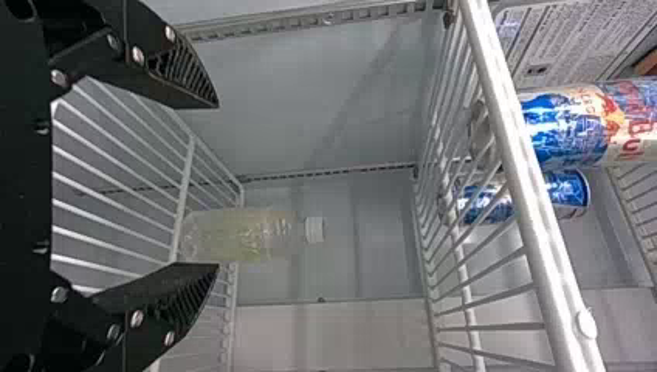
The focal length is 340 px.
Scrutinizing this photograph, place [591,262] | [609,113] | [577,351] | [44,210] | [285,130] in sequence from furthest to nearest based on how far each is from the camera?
1. [591,262]
2. [285,130]
3. [609,113]
4. [577,351]
5. [44,210]

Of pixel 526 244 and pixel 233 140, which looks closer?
pixel 526 244

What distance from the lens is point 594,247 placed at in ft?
1.540

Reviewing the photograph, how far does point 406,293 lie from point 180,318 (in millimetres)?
388

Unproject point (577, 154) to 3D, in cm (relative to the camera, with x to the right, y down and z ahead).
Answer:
(14.5, -1.8, 19.9)

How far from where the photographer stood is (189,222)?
363mm

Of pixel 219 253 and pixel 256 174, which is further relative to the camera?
pixel 256 174

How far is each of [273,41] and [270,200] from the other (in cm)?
31.0

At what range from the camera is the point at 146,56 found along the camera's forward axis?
13.1cm

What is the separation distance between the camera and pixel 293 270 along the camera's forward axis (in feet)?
1.673

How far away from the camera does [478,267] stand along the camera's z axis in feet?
1.576

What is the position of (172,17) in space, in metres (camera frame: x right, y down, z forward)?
(-0.126, -0.131, 0.262)

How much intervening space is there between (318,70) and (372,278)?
308 mm

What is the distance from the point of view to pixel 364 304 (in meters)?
0.460

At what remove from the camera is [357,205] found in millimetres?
537

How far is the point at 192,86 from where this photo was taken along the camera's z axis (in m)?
0.162

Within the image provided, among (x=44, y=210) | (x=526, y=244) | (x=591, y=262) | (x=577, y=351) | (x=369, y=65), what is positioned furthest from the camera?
(x=591, y=262)

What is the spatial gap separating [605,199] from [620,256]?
0.272 feet

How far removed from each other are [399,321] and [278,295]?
0.583 ft

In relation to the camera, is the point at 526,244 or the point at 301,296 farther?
the point at 301,296

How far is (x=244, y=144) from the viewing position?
44.2 centimetres

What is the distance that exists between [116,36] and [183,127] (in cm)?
28.2

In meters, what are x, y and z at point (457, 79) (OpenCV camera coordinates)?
(0.094, -0.079, 0.253)
